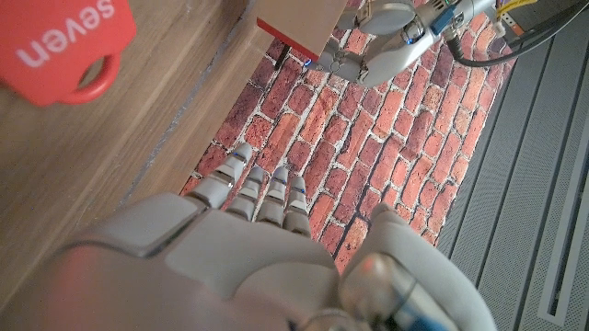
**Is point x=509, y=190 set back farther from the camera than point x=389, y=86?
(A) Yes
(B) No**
(A) Yes

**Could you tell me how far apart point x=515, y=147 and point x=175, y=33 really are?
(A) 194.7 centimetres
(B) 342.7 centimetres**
(A) 194.7 centimetres

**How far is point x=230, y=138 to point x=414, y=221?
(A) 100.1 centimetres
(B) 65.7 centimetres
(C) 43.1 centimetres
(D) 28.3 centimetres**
(B) 65.7 centimetres

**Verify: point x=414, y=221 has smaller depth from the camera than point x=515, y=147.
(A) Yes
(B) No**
(A) Yes

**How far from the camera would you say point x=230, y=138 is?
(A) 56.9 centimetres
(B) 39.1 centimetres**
(A) 56.9 centimetres

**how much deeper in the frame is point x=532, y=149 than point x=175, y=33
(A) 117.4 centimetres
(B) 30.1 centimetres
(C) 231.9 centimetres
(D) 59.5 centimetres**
(A) 117.4 centimetres

